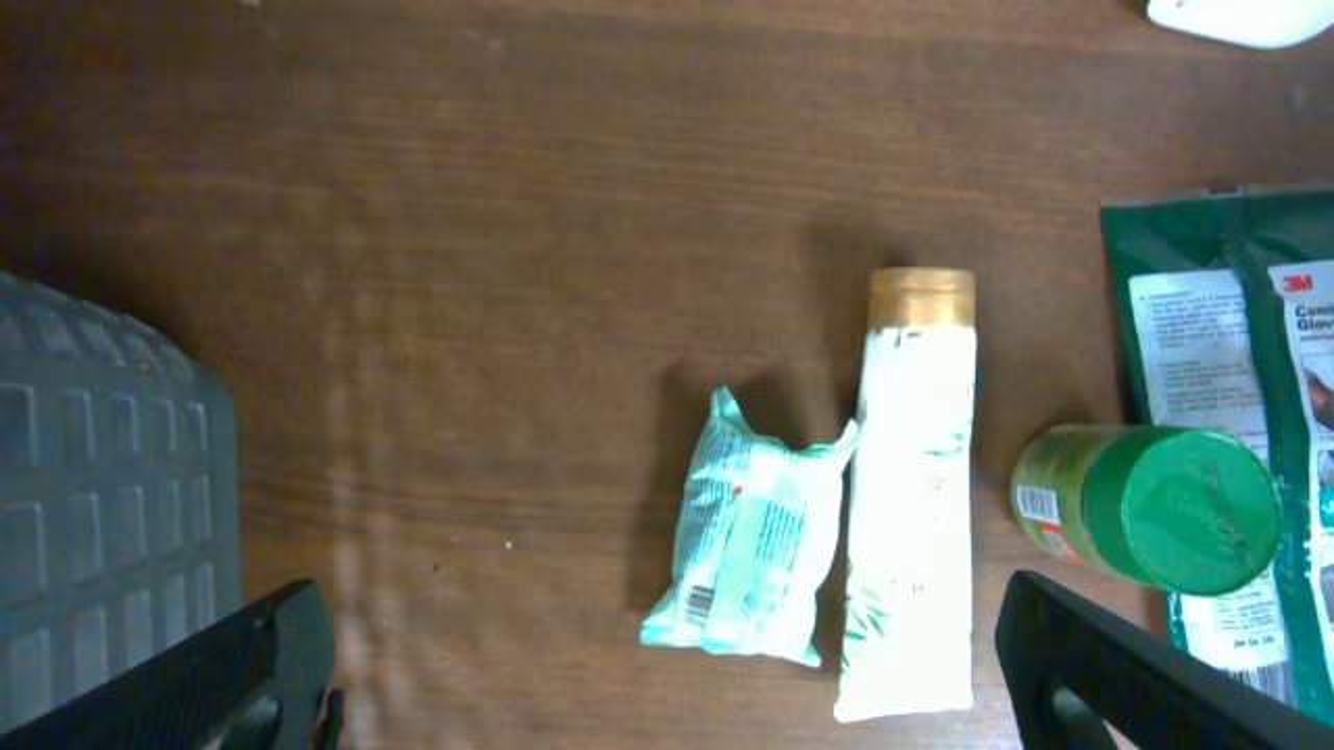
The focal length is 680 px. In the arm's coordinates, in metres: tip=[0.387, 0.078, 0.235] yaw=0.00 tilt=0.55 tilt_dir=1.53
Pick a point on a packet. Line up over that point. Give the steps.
Packet: pixel (757, 528)
Going straight down, the gripper lands at: (653, 489)
Offset right in the picture: about 0.048 m
Offset up in the picture: about -0.015 m
Picture right, in the arm's axes = (cos(yaw), sin(yaw)) = (cos(0.00), sin(0.00)) = (1.000, 0.000)
Picture up, in the arm's axes = (-sin(yaw), cos(yaw)) = (0.000, 1.000)
Move = offset right * picture right + offset up * picture up = 0.048 * (1.000, 0.000) + (-0.015) * (0.000, 1.000) = (0.048, -0.015) m
Target = tip + move = (0.387, 0.078) + (0.048, -0.015) = (0.435, 0.063) m
Distance to move = sqrt(0.048^2 + (-0.015)^2) = 0.050 m
Lined up to begin with (within 0.02 m)? 0.050 >= 0.02, so no
